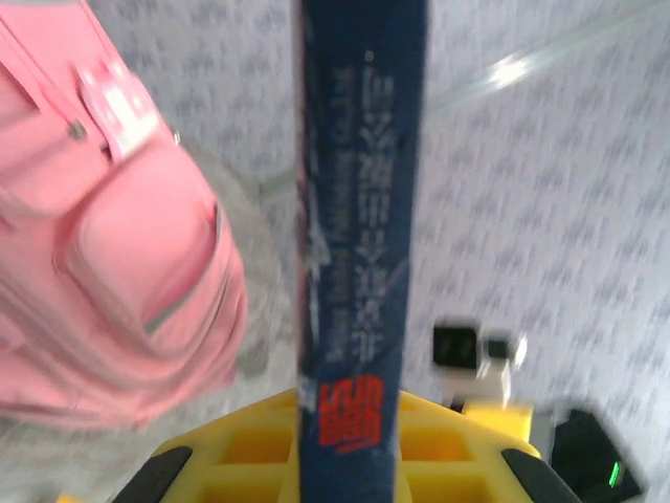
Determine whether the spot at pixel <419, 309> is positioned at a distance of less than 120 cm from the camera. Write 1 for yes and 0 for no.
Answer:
1
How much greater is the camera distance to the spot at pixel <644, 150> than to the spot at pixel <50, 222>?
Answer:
47.2 cm.
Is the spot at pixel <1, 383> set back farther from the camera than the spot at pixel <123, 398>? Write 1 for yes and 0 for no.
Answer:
0
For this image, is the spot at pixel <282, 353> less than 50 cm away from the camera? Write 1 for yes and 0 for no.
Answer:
0
